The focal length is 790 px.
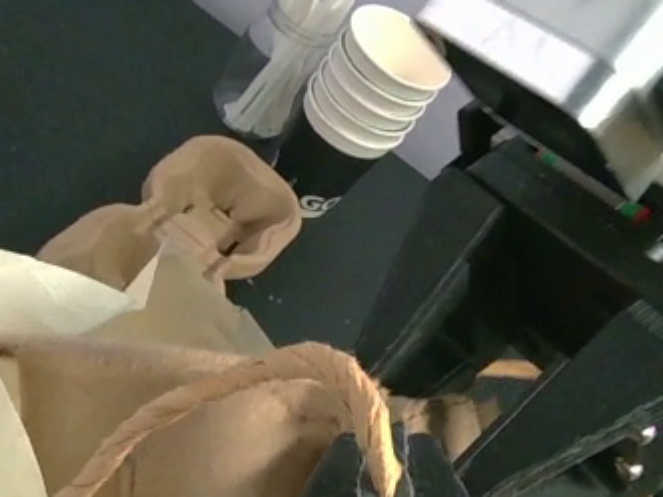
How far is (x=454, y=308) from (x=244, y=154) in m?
0.444

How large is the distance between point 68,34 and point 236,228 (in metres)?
0.239

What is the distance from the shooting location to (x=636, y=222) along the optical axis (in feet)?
0.534

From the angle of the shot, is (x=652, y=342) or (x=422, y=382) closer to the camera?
(x=652, y=342)

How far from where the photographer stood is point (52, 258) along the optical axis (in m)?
0.474

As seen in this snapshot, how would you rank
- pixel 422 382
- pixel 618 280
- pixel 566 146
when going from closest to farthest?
1. pixel 566 146
2. pixel 618 280
3. pixel 422 382

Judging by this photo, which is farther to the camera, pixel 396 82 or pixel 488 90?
pixel 396 82

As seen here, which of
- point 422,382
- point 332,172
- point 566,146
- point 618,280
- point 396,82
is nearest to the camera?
point 566,146

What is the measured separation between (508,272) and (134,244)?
1.229 ft

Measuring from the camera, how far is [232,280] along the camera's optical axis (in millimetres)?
607

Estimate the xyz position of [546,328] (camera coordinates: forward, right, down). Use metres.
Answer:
(0.201, 0.055, 0.020)

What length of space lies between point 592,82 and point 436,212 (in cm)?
7.1

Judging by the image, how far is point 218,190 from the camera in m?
0.611

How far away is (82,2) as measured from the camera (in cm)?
71.2

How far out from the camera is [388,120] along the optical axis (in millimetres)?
588

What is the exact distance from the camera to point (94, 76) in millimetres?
664

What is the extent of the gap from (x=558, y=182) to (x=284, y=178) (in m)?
0.499

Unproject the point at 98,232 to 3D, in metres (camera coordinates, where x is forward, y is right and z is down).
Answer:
(0.503, -0.145, -0.011)

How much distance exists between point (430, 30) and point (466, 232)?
0.057 meters

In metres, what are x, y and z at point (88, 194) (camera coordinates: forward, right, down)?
(0.588, -0.178, -0.040)

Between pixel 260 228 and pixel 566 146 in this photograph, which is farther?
pixel 260 228

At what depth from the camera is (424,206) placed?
0.599 ft

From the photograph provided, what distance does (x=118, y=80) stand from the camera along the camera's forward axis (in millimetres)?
673
